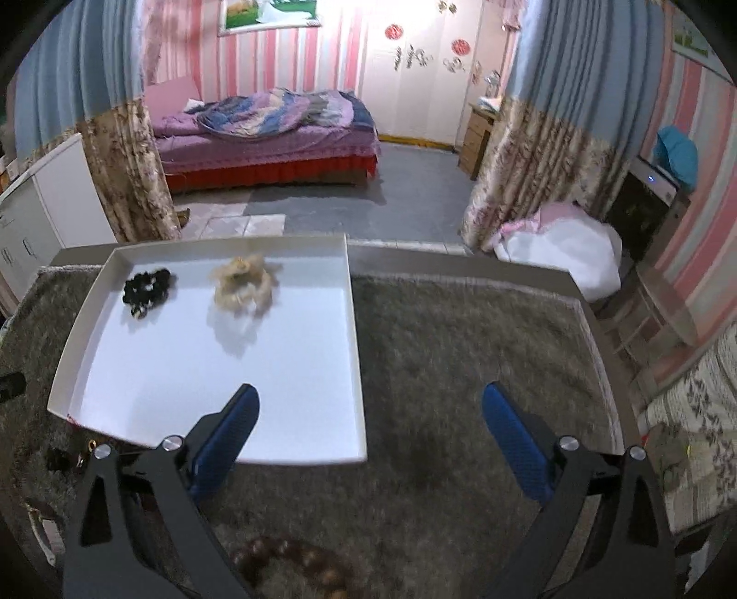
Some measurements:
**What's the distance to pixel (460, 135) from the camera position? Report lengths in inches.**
117.3 in

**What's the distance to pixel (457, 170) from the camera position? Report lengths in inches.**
106.0 in

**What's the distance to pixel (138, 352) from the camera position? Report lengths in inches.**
8.7 in

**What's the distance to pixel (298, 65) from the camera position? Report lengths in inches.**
99.6 in

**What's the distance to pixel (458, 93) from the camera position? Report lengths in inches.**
100.2 in

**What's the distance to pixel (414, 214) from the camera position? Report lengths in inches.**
74.9 in

